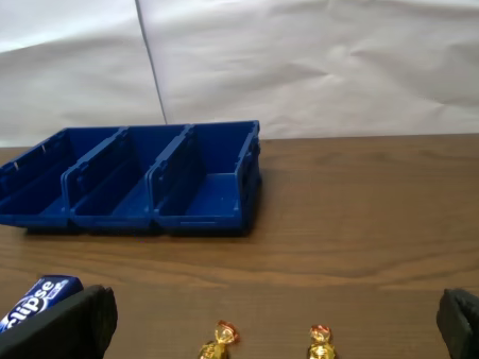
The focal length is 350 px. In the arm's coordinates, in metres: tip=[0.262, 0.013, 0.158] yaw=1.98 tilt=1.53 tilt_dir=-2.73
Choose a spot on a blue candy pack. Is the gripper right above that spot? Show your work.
Blue candy pack: pixel (33, 303)
Where the gripper would land: below the image
Offset right in the image: about -0.225 m
Offset up in the image: about 0.126 m
Image right, in the arm's axes = (cos(yaw), sin(yaw)) = (cos(1.98), sin(1.98)) = (-0.398, 0.917)
Image up, in the arm's axes = (-sin(yaw), cos(yaw)) = (-0.917, -0.398)
Move = offset right * image right + offset up * image up = -0.225 * (-0.398, 0.917) + 0.126 * (-0.917, -0.398) = (-0.026, -0.256) m
New position = tip + move = (0.262, 0.013) + (-0.026, -0.256) = (0.236, -0.243) m
Length of the move = sqrt((-0.026)^2 + (-0.256)^2) = 0.257 m
Lined up (within 0.02 m)? 0.257 >= 0.02, so no
